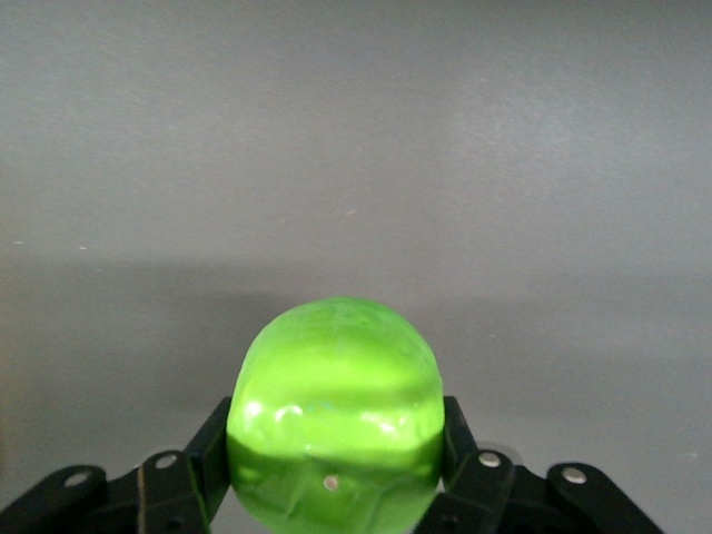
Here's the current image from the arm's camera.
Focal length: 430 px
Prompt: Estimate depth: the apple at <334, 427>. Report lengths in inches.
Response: 5 in

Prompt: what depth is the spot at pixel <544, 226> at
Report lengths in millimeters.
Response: 282 mm

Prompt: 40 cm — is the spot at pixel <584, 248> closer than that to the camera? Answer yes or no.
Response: Yes

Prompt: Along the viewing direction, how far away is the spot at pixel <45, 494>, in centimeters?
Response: 10 cm

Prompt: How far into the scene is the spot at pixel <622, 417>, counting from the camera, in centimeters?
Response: 31 cm

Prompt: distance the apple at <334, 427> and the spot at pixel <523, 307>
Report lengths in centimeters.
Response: 20 cm

